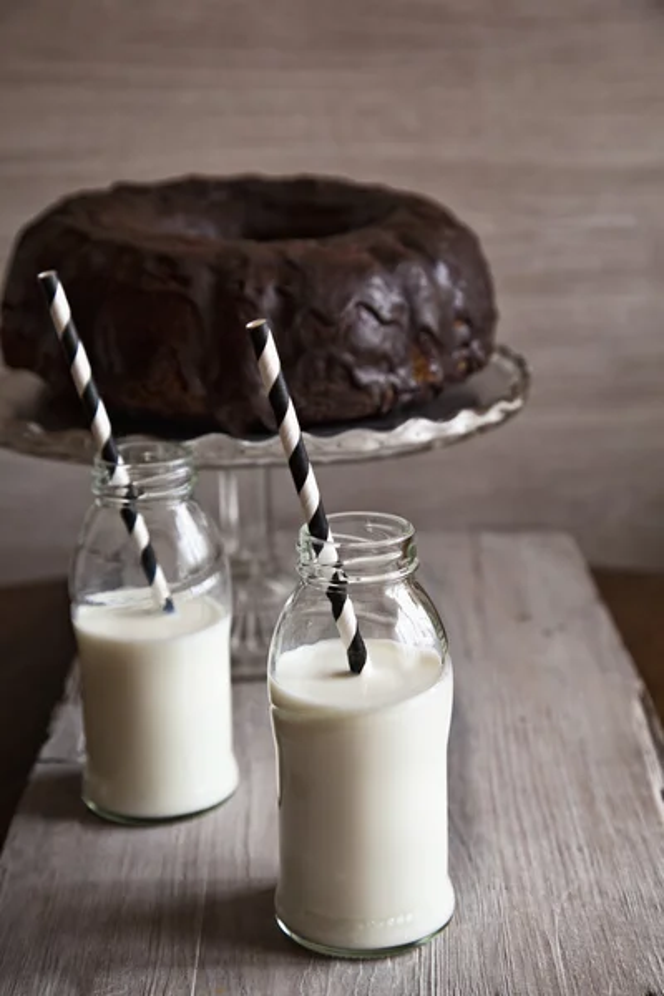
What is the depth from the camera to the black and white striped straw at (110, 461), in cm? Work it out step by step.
Edge pixels: (45, 272), (166, 612)
Actual size across the view ≈ 12.5 cm
Size in pixels = sqrt((166 - 45)^2 + (612 - 272)^2) = 361 px
Focal length ≈ 2260 px
Distance from the camera = focal length * actual size / size in pixels = 2260 * 12.5 / 361 = 78.3 cm
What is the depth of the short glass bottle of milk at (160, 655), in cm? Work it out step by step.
Edge pixels: (144, 438), (158, 820)
Actual size across the view ≈ 13.7 cm
Size in pixels = sqrt((158 - 144)^2 + (820 - 438)^2) = 382 px
Distance from the camera = focal length * actual size / size in pixels = 2260 * 13.7 / 382 = 81.1 cm
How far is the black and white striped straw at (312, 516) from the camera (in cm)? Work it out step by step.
Edge pixels: (256, 320), (361, 673)
Actual size across the view ≈ 11.6 cm
Size in pixels = sqrt((361 - 256)^2 + (673 - 320)^2) = 368 px
Distance from the camera = focal length * actual size / size in pixels = 2260 * 11.6 / 368 = 71.2 cm
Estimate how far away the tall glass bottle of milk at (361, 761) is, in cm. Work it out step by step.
Edge pixels: (358, 512), (358, 957)
Actual size across the view ≈ 14.2 cm
Size in pixels = 957 - 512 = 445 px
Distance from the camera = focal length * actual size / size in pixels = 2260 * 14.2 / 445 = 72.1 cm
